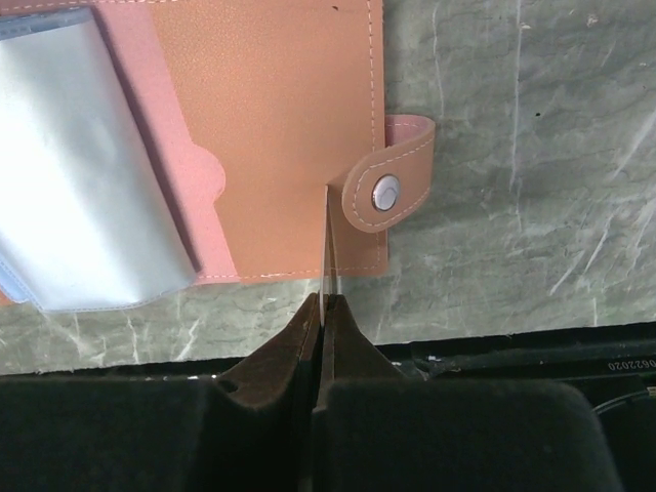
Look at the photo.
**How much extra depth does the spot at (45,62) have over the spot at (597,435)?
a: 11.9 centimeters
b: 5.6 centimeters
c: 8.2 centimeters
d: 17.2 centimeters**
c

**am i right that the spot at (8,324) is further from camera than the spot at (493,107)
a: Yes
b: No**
a

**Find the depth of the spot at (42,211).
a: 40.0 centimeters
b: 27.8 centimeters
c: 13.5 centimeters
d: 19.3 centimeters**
c

